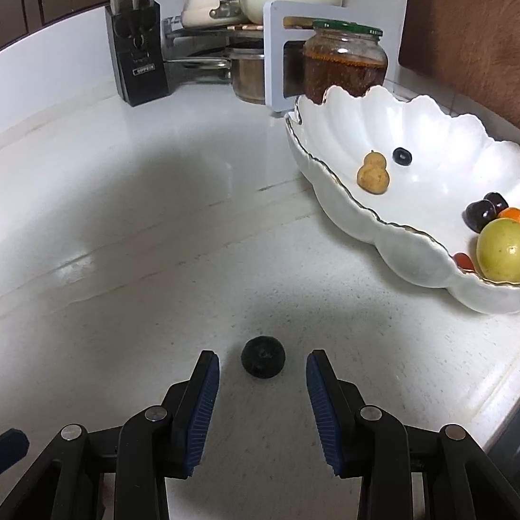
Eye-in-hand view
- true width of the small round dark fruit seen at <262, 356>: 23 mm
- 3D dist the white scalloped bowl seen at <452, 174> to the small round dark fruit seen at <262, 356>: 279 mm
